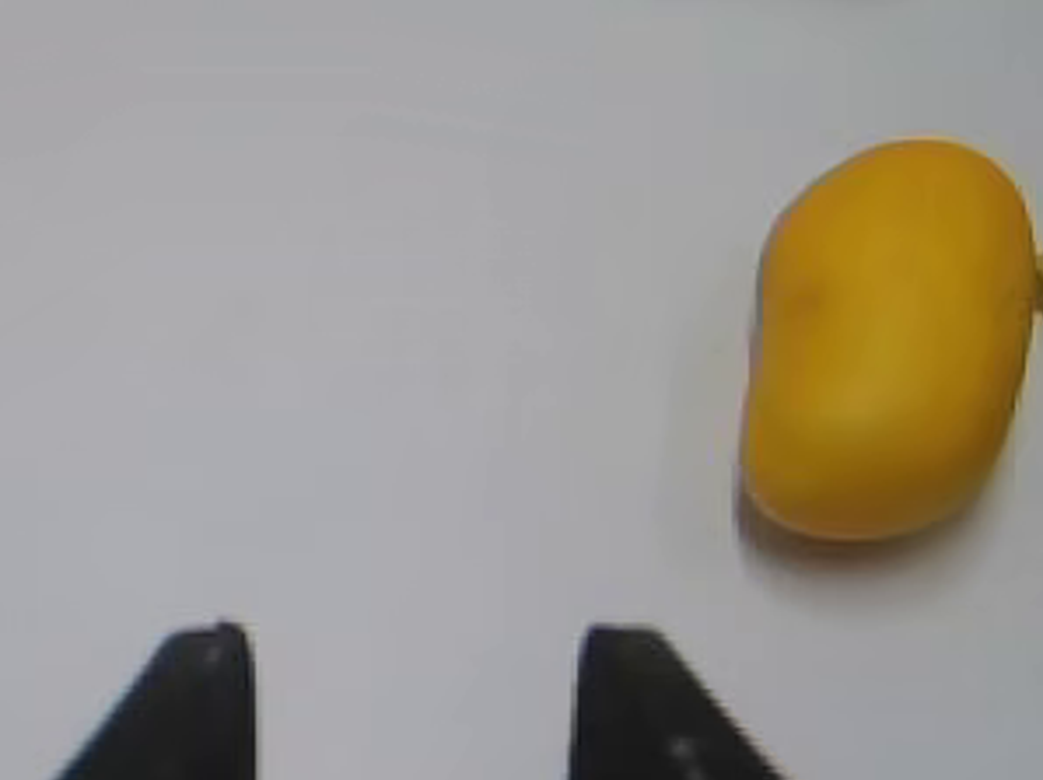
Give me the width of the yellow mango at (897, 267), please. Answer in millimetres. approx. 59 millimetres
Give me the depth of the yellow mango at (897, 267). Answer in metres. approx. 0.399 metres
